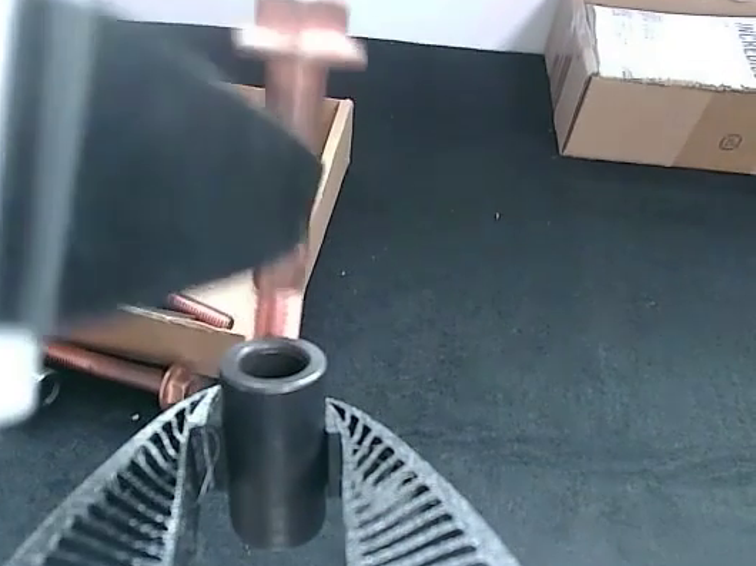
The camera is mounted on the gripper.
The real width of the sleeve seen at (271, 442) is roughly 2 cm.
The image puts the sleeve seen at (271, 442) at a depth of 12 cm.
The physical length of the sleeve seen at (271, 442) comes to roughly 4 cm.
